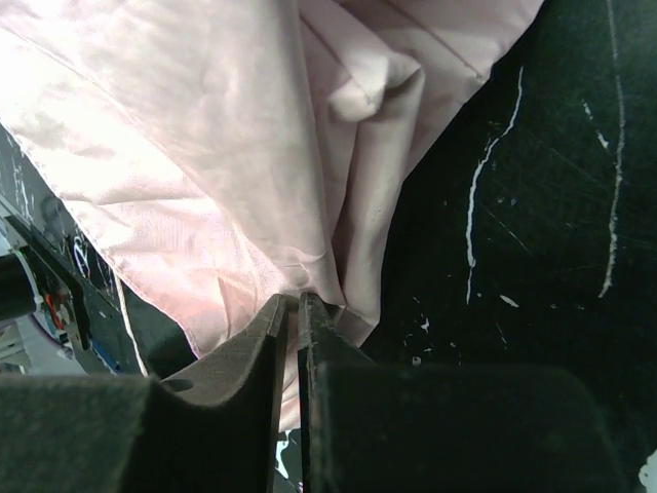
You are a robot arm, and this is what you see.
Tell me the distance from the viewpoint to the fabric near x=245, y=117. I need it in millimeters. No need to be exact. Don't use digits. -> one hundred one millimetres
For alignment with the fabric, what lateral step should the arm take? I need it in millimeters. No need to be exact. Don't use digits. -> eight millimetres left
